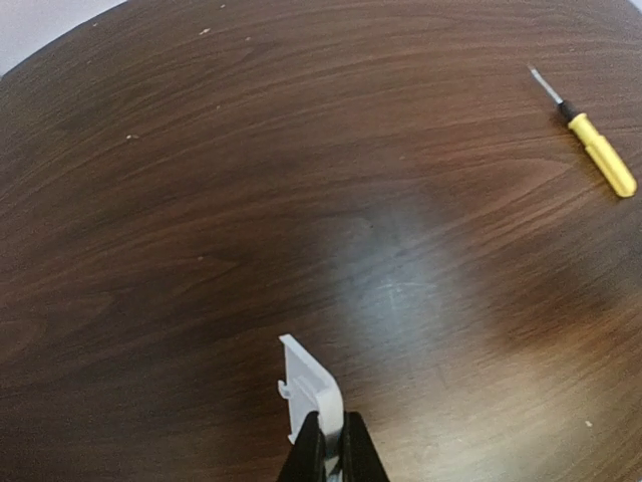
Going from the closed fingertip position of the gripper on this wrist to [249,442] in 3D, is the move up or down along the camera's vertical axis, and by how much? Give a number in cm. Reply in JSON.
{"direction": "down", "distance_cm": 6.1}

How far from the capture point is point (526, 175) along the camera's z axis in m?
0.22

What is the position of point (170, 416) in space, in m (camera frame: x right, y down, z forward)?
(-0.101, 0.105, 0.180)

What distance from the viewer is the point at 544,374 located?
179 millimetres

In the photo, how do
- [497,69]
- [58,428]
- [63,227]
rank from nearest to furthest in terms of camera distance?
1. [58,428]
2. [63,227]
3. [497,69]

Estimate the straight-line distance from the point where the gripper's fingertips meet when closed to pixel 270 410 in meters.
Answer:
0.10

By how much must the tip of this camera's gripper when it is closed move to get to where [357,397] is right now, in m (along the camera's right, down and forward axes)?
(0.015, 0.031, 0.089)

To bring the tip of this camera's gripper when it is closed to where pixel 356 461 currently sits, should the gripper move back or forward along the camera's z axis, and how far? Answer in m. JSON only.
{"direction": "back", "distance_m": 0.028}

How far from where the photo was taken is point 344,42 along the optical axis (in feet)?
0.88

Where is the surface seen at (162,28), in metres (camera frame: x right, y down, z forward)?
(-0.190, -0.253, 0.294)

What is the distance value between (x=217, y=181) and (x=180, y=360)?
0.12m

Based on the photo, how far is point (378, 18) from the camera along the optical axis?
0.28 metres

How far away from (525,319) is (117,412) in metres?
0.28

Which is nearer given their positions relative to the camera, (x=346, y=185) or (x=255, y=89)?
(x=346, y=185)

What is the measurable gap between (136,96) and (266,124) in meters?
0.14

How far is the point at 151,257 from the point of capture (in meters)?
0.21

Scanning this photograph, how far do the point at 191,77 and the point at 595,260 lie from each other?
14.57 inches

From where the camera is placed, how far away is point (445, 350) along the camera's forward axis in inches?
7.40

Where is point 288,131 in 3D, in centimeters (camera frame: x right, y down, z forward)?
(-3.0, -8.8, 23.7)

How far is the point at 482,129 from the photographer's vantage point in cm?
23.4

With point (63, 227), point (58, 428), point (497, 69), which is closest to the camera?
point (58, 428)

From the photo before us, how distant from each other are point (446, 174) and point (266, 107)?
146 mm

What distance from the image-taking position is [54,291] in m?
0.21

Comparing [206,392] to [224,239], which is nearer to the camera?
[206,392]

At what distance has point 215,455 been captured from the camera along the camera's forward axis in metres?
0.17

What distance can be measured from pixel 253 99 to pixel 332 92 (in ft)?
0.21
